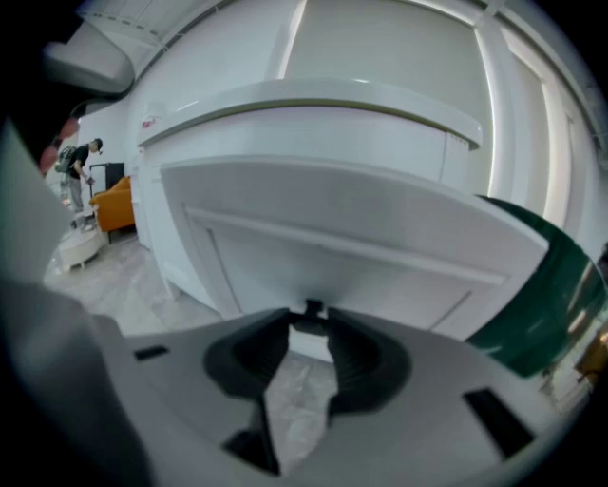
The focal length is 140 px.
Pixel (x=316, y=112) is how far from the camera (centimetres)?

18.8 centimetres

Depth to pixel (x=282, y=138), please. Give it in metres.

0.217 metres

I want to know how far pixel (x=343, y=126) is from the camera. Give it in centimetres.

18.7 centimetres

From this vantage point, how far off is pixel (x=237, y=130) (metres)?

0.229 metres

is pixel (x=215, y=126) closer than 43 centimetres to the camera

Yep

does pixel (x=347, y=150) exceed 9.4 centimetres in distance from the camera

Yep

